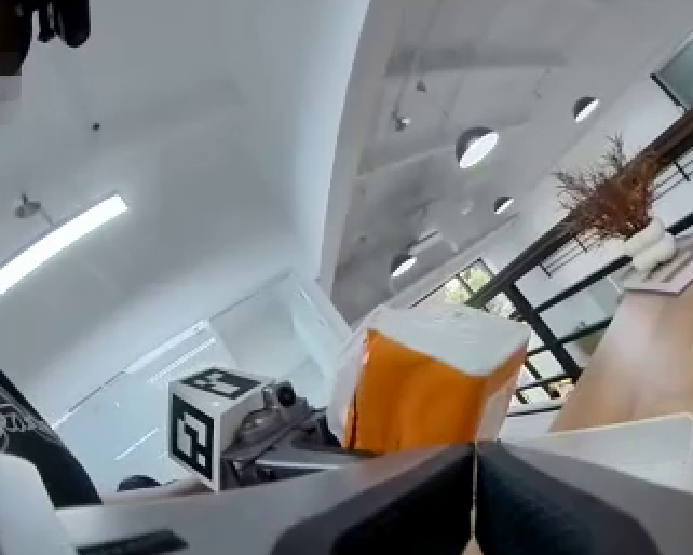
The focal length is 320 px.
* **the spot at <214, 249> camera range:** 3.61 m.
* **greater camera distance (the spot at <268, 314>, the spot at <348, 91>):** The spot at <268, 314>.
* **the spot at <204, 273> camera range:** 3.48 m.
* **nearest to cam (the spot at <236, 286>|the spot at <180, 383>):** The spot at <180, 383>.
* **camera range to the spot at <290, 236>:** 3.71 m.
